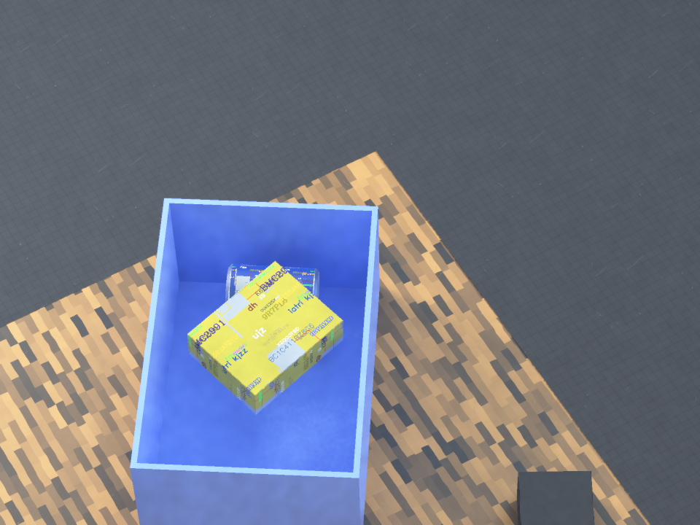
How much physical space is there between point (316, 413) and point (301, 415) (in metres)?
0.019

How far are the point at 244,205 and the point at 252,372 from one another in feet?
0.788

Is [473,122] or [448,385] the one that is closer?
[448,385]

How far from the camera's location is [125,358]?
10.991 ft

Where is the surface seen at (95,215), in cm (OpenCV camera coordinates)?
(-42.2, -7.8, 447.6)

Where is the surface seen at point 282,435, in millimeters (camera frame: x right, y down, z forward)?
(-82, 210, 3278)

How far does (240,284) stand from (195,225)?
0.354 feet

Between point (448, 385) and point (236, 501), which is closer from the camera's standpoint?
point (236, 501)

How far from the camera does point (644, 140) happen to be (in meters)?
4.543

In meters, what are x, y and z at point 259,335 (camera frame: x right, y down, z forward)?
(-0.106, 0.086, 3.160)

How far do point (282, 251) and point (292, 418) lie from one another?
21.1 centimetres

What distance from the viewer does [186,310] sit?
3386mm

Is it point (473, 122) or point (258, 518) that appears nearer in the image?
point (258, 518)

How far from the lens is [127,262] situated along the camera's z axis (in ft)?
14.504

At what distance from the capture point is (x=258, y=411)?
315.8 centimetres

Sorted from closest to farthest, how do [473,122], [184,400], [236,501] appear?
[236,501] < [184,400] < [473,122]

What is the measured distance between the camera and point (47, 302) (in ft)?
14.362

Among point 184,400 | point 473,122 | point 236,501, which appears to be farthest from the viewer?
point 473,122

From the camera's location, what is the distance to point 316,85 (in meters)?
4.625

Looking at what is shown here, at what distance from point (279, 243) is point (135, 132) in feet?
4.235

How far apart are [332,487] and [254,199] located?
1.471 metres

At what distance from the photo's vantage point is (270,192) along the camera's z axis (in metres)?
4.496

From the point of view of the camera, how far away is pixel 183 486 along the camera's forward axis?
308.9 cm
